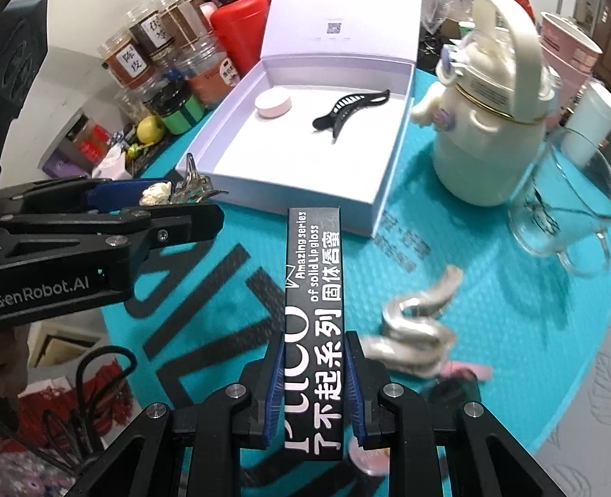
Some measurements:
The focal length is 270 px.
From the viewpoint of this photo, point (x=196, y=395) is 22.7 centimeters away.
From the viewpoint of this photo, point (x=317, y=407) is 9.5 centimeters away.
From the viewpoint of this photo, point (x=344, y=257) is 24.8 centimeters away.
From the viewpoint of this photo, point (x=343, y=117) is 29.9 centimeters away.
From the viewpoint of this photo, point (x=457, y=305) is 20.3 centimeters away.
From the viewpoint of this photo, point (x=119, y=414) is 51.1 centimeters away.
